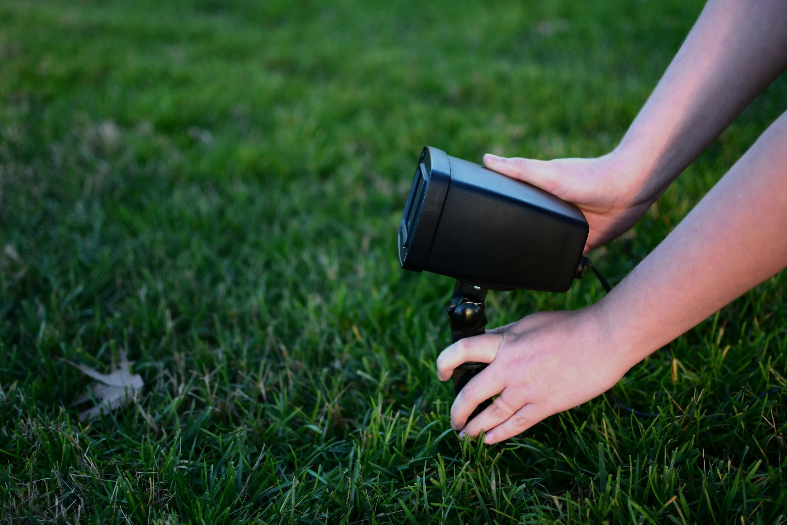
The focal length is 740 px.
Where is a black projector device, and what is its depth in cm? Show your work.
Location: (486, 240)
Edges: (413, 186), (567, 289)
Size in the image = sqrt((567 - 413)^2 + (289 - 186)^2) = 185 px
Actual size ≈ 13.4 cm
Distance = focal length * actual size / size in the image = 740 * 13.4 / 185 = 53.6 cm
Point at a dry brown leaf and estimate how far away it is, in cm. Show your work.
Location: (109, 389)
Edges: (71, 405), (138, 374)
Size in the image = sqrt((138 - 71)^2 + (405 - 374)^2) = 74 px
Actual size ≈ 6.5 cm
Distance = focal length * actual size / size in the image = 740 * 6.5 / 74 = 65.0 cm
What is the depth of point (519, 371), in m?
0.532
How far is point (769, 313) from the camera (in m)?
0.669
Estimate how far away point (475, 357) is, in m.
0.550
